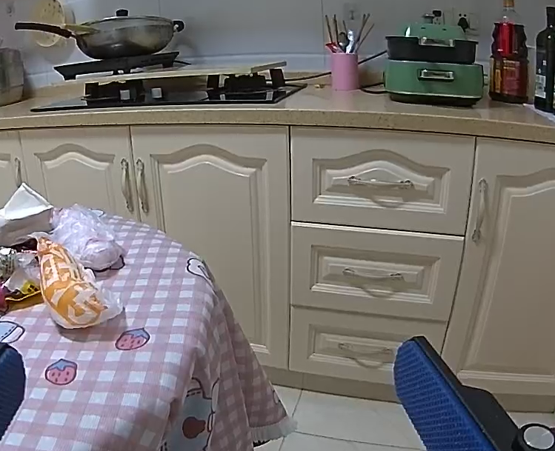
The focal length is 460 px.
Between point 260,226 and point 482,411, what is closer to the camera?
point 482,411

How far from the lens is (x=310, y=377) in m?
1.237

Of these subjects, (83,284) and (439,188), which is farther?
(439,188)

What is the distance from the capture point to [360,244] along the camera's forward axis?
1.041 m

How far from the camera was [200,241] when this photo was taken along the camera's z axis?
1151 mm

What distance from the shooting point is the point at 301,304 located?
3.760ft

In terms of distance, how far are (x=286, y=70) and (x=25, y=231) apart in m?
1.173

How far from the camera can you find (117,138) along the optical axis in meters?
1.099

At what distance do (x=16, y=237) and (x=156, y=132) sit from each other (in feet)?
2.048

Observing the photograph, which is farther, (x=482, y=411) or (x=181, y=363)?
(x=181, y=363)

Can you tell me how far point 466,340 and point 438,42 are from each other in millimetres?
709

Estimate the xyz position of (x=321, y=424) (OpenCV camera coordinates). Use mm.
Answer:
(132, 532, 1147)

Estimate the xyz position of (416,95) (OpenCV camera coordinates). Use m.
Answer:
(0.335, -0.300, 1.018)

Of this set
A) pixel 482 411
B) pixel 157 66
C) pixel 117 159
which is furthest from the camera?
pixel 157 66

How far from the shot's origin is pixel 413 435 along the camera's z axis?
1088 mm

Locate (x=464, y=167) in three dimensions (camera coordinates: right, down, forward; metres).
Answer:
(0.400, -0.119, 0.913)

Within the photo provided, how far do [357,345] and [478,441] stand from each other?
1.120 metres

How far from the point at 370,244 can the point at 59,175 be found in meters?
0.863

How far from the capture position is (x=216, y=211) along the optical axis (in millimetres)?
1105

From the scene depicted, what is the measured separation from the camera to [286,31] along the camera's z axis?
1.431m

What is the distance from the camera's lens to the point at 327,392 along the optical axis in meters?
1.248

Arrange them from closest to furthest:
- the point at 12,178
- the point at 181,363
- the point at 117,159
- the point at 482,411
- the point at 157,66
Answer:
the point at 482,411 → the point at 181,363 → the point at 117,159 → the point at 12,178 → the point at 157,66

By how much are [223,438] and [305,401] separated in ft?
2.654
